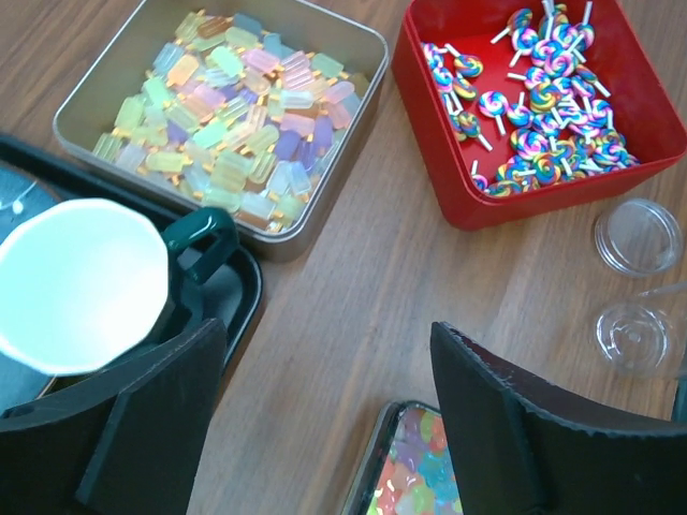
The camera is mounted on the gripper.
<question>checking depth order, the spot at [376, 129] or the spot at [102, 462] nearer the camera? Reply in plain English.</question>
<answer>The spot at [102, 462] is closer.</answer>
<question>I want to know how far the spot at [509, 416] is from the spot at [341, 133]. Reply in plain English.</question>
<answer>That's roughly 30.2 centimeters.</answer>
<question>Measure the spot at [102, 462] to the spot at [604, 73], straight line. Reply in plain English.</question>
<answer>Roughly 45.7 centimeters.</answer>
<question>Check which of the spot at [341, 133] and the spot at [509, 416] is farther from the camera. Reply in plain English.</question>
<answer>The spot at [341, 133] lies farther out.</answer>
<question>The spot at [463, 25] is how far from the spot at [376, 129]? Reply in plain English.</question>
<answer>Best guess: 12.7 centimeters.</answer>
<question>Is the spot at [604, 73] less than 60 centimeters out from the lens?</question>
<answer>yes</answer>
